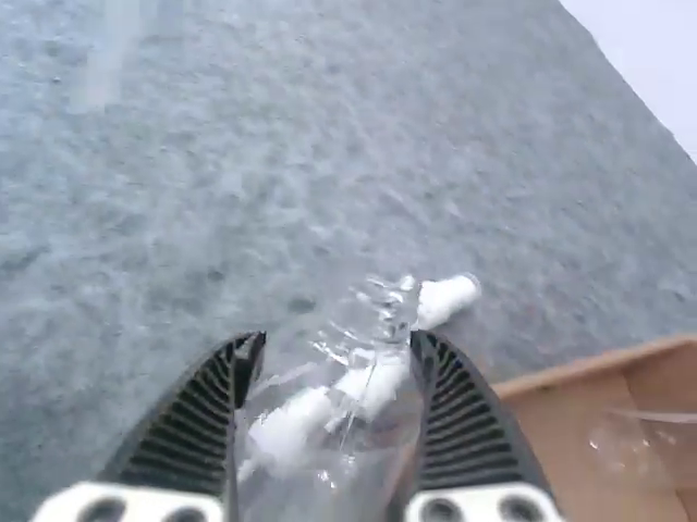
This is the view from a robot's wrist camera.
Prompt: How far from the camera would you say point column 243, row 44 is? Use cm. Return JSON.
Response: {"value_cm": 28.7}

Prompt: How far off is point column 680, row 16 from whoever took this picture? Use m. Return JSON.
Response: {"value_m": 0.366}

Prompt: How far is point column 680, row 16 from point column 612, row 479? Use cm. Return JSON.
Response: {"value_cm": 33.7}

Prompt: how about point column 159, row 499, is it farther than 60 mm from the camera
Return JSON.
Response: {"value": true}

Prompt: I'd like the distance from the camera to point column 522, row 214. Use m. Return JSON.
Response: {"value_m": 0.290}

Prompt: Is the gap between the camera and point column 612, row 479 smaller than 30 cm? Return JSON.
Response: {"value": true}

